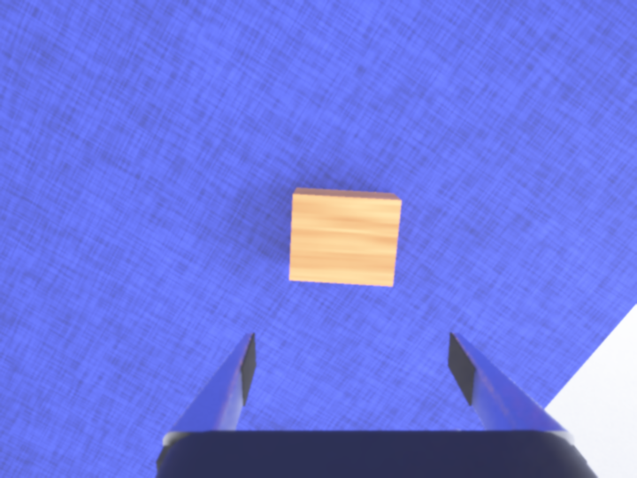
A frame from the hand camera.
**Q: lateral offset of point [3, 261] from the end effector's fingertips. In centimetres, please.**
Best guess: 21.1 cm to the left.

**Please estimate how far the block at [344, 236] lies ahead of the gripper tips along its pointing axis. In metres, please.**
0.097 m in the pointing direction.

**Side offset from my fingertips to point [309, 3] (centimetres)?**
Roughly 1.7 cm to the left.

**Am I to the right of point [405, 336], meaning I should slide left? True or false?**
false

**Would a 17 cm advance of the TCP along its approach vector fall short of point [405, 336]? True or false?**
false

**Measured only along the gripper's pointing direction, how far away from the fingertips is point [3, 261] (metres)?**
It's 0.129 m.

